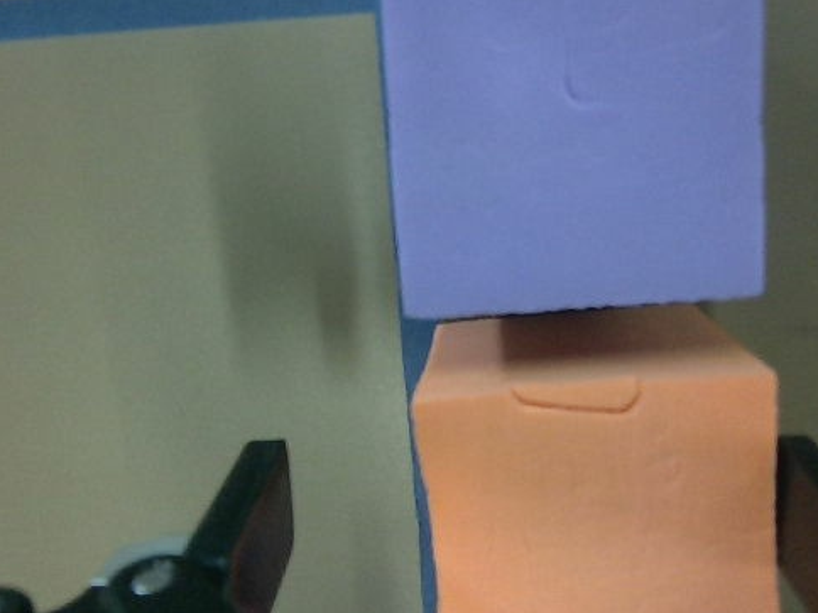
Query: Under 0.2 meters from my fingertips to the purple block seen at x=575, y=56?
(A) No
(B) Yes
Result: B
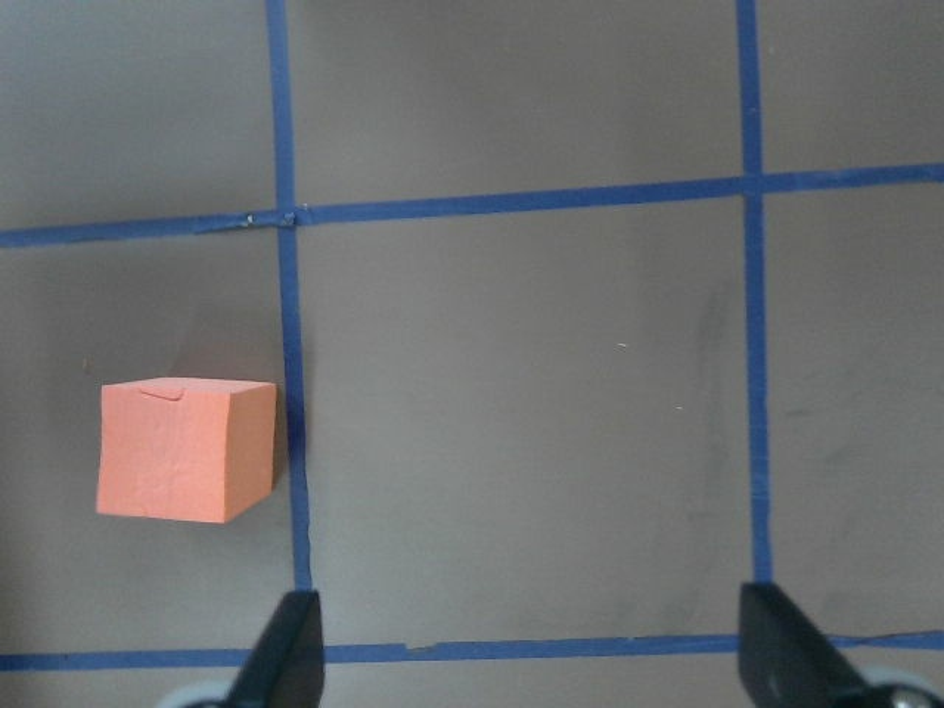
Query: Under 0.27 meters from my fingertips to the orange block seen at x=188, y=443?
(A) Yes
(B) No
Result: A
